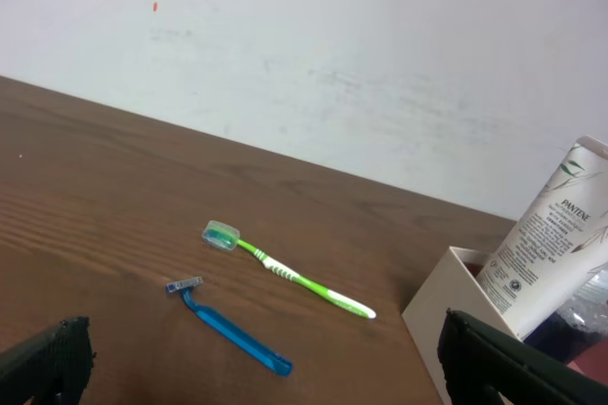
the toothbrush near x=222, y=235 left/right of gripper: left
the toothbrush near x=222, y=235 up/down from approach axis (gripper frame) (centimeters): down by 12.2
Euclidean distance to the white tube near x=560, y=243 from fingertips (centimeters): 24.3
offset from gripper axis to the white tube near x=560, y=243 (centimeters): right by 19.8, down by 5.5
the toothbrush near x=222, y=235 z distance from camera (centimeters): 37.5
